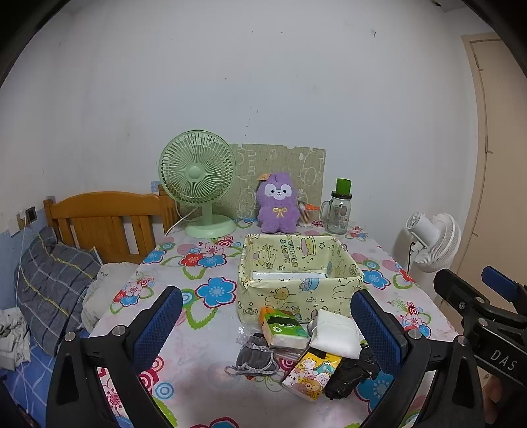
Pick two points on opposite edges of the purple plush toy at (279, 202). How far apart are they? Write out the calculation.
Real size ~ 12.5 cm
Endpoints: (260, 204), (297, 202)
Apparent size = sqrt((297 - 260)**2 + (204 - 202)**2) = 37 px
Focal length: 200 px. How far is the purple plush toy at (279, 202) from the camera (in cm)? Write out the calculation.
Distance = focal length * real size / apparent size = 200 * 12.5 / 37 = 67.6 cm
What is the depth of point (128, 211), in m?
0.709
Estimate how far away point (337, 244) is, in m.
0.394
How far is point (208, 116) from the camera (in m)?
0.626
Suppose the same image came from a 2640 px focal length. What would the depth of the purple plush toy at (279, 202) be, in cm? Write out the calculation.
Distance = focal length * real size / apparent size = 2640 * 12.5 / 37 = 891.9 cm
